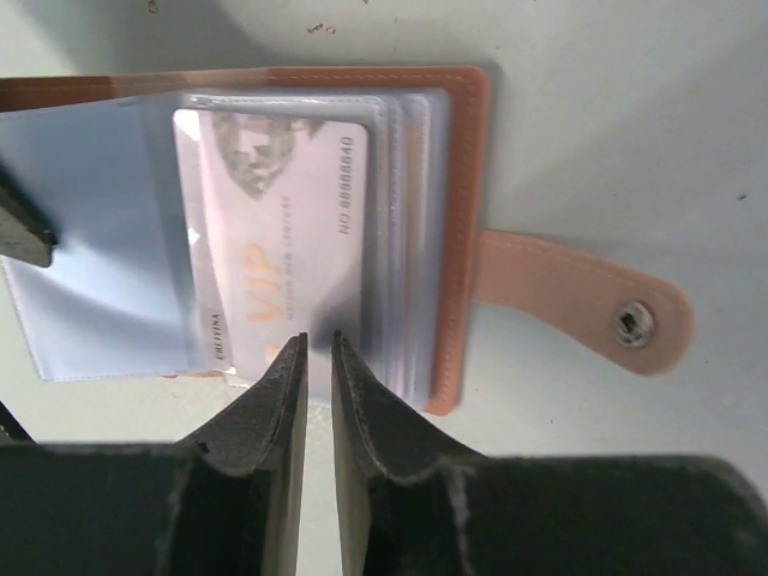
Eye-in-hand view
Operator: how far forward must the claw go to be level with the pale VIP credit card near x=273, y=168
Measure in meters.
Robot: Approx. 0.021m
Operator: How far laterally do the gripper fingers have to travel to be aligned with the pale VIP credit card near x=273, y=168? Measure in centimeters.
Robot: 1.1cm left
